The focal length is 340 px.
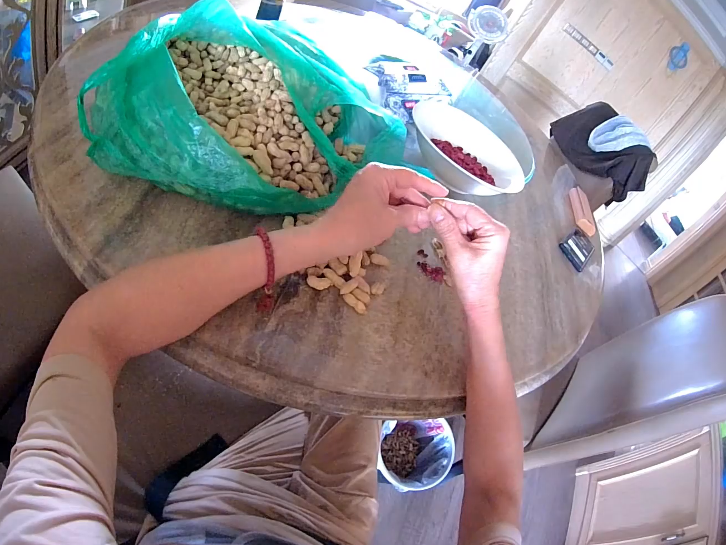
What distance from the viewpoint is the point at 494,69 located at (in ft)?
6.73

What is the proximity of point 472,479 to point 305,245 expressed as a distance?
0.31m

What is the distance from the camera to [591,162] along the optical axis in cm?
107.0

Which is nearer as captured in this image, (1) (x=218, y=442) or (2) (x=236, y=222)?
(2) (x=236, y=222)

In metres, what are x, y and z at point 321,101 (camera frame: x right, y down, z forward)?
(-0.049, -0.199, 0.363)

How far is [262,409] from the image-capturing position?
54.7 centimetres

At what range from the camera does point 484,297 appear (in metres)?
0.32

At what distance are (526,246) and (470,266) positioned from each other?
30.6 cm

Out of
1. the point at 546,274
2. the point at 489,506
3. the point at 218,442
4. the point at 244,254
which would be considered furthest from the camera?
the point at 546,274

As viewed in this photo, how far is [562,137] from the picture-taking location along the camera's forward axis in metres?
1.22

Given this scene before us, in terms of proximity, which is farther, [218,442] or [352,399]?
[218,442]

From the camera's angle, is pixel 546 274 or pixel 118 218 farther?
pixel 546 274

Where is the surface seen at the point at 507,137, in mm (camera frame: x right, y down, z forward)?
(358, -329, 741)

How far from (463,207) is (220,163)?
0.24m

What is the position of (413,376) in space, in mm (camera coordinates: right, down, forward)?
(51, 106, 337)

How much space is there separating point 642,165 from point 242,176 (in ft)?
4.34

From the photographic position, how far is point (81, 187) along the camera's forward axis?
0.28m

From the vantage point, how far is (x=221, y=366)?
0.29 metres

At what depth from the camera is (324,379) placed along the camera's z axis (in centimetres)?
30.3

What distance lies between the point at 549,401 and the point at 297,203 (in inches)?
32.02

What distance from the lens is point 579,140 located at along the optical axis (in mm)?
1144

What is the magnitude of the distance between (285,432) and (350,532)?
19.0cm

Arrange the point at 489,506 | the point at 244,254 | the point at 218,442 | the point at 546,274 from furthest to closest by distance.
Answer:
1. the point at 546,274
2. the point at 218,442
3. the point at 489,506
4. the point at 244,254
